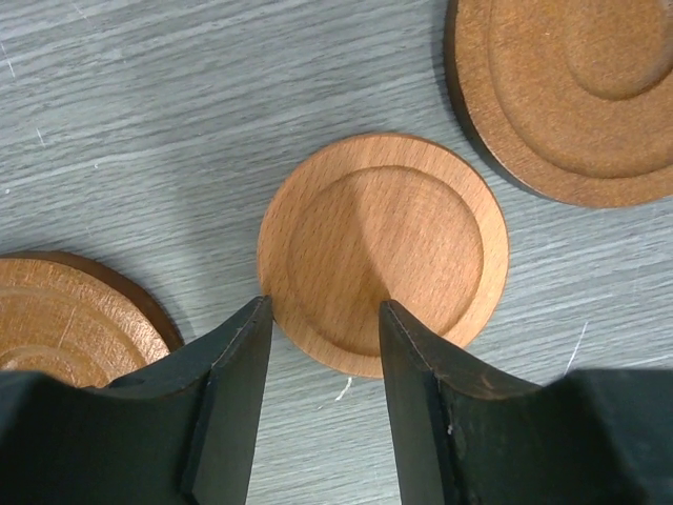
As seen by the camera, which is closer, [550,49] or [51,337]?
[550,49]

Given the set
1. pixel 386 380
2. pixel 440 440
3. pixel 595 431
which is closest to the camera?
pixel 595 431

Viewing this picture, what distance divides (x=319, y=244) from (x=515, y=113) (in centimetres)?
7.7

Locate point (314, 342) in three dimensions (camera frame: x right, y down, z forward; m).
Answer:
(-0.006, 0.031, 0.153)

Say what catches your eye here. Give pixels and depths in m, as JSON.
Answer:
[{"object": "light wooden coaster", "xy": [384, 237], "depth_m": 0.144}]

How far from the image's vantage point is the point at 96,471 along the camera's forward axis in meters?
0.05

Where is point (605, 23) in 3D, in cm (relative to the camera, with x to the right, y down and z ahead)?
(8.7, -7.4, 12.9)

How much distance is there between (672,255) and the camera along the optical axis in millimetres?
154

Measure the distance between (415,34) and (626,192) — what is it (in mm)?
87

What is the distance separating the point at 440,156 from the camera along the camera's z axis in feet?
0.45

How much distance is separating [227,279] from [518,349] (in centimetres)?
11.7

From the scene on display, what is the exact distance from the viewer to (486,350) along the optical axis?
163 millimetres

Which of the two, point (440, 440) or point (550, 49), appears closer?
point (440, 440)

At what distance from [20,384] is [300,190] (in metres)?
0.11

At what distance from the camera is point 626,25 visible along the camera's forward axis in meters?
0.13

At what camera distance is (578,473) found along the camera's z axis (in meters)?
0.04

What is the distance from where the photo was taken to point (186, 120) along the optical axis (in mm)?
140

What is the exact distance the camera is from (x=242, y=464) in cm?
10.2
